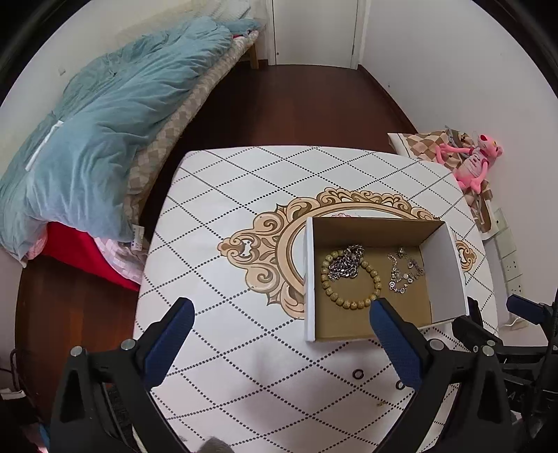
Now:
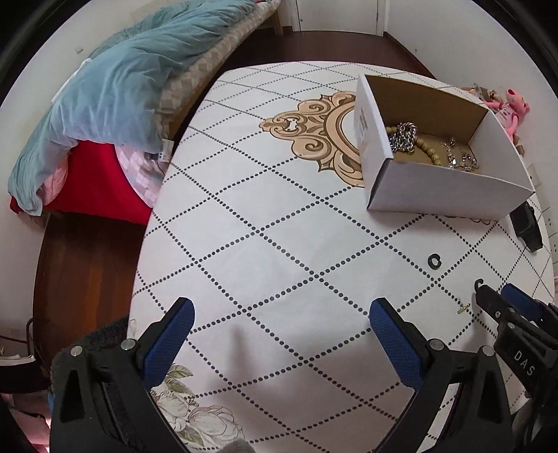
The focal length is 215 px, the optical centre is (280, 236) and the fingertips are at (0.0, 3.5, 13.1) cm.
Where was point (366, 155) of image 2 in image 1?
[307, 294]
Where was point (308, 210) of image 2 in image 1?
[258, 340]
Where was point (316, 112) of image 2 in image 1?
[269, 231]
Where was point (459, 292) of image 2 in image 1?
[378, 392]
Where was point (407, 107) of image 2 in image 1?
[355, 234]
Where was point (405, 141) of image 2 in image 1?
[349, 267]
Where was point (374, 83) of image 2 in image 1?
[321, 222]
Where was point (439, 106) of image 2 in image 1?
[389, 228]
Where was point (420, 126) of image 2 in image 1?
[369, 243]
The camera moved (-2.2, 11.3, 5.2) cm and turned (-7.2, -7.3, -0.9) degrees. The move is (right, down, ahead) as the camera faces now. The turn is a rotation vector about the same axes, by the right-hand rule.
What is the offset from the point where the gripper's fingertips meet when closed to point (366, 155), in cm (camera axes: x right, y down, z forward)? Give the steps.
Match in image 1: (307, 294)
Lens distortion: too large to triangulate
Depth ~ 16.7 cm
Right of the camera ~ 7.5 cm
Down from the camera ~ -7.1 cm
Offset = (right, down, depth) - fingertips = (7.5, -7.1, 16.7) - (0.0, 3.5, 13.1) = (7.5, -10.6, 3.6) cm
Between the fingers? no
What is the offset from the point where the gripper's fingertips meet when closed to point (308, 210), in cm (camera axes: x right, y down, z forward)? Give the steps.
Match in image 1: (258, 340)
Lens distortion: too large to triangulate
Depth ~ 18.7 cm
Right of the camera = (x - centre x) * depth / focal length = (308 - 280) * 18.7 / 215 = 2.4 cm
Down from the camera = (y - centre y) * depth / focal length = (210 - 236) * 18.7 / 215 = -2.3 cm
Offset = (right, down, depth) - fingertips = (2.4, -2.3, 18.7) - (0.0, 3.5, 13.1) = (2.4, -5.8, 5.6) cm
Between the fingers? no
